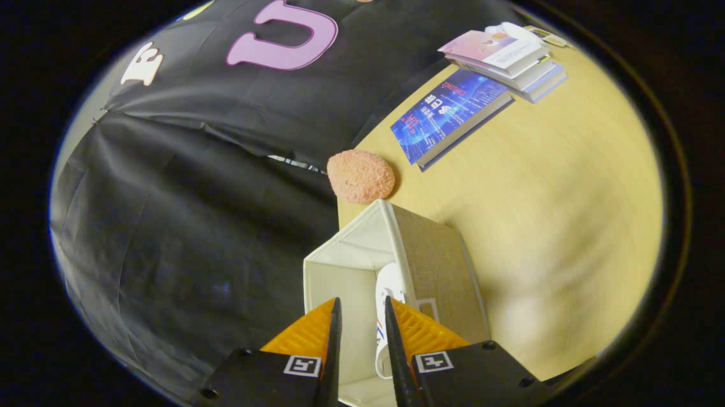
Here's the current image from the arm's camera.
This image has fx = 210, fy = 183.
Q: Checking: how far is the point at <411, 350> from my camera right now? Roughly is fine.
A: 7 cm
Q: Tell me how much more distant the point at <430, 73> is than the point at <435, 110>. Roughly is fine.
A: 15 cm
Q: Between the point at <313, 236> and the point at <490, 150>, what's closest to the camera?
A: the point at <490, 150>
